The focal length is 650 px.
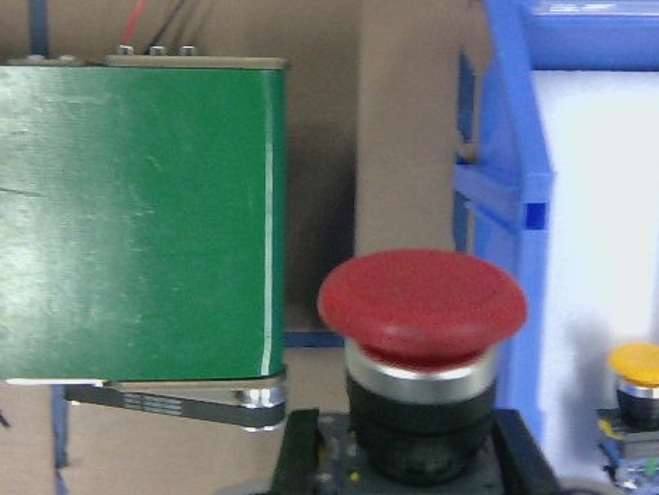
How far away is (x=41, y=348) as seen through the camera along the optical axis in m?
0.326

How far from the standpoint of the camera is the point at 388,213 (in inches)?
14.95

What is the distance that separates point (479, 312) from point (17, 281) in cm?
26.7

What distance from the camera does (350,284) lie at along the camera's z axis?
0.434ft

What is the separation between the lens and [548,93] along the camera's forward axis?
13.11 inches

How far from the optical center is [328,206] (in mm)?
379

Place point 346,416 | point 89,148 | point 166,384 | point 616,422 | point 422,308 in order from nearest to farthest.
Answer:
point 422,308 < point 346,416 < point 89,148 < point 166,384 < point 616,422

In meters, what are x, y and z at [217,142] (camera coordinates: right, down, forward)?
(-0.053, -0.049, 0.305)

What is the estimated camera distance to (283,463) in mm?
135

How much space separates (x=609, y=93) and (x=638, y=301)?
0.117 m

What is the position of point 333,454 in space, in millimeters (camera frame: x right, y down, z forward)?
(1, 42, 135)

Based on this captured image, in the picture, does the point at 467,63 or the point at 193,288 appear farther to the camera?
the point at 467,63

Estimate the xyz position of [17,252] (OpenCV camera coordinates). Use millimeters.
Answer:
(-148, 2, 317)

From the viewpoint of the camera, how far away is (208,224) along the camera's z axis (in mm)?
315

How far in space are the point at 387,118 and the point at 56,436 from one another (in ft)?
0.919

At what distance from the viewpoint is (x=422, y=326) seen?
118 millimetres

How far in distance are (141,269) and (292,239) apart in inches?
3.77

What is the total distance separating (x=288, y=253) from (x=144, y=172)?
0.107 m

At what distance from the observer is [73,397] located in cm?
36.5

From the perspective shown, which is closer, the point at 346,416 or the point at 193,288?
the point at 346,416

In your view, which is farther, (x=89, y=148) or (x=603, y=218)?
(x=603, y=218)

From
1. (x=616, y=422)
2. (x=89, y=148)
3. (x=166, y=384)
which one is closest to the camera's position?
(x=89, y=148)

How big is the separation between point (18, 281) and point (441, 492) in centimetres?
26.1
